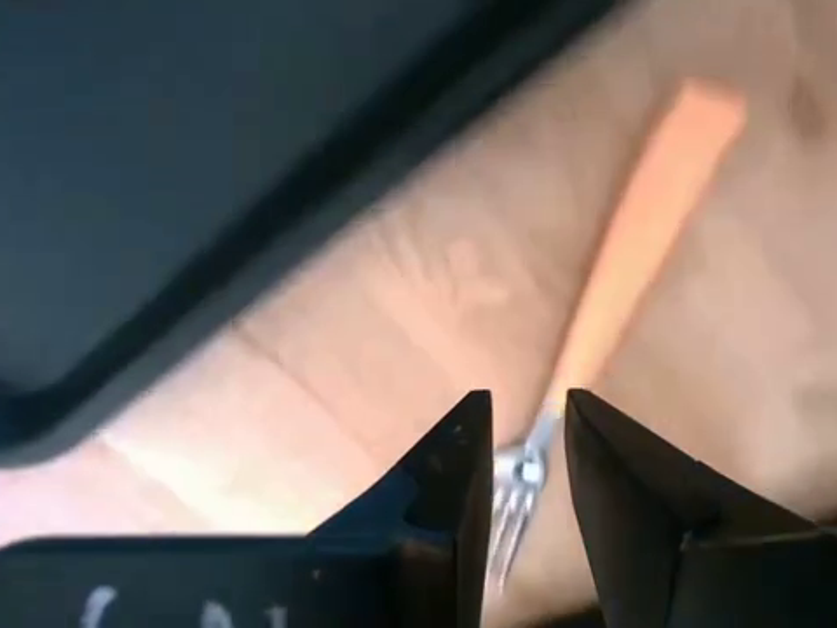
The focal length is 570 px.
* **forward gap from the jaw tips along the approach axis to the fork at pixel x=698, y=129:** 2.5 in
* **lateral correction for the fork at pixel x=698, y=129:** right
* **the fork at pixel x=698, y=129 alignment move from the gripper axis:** right 1.8 in; up 2.0 in
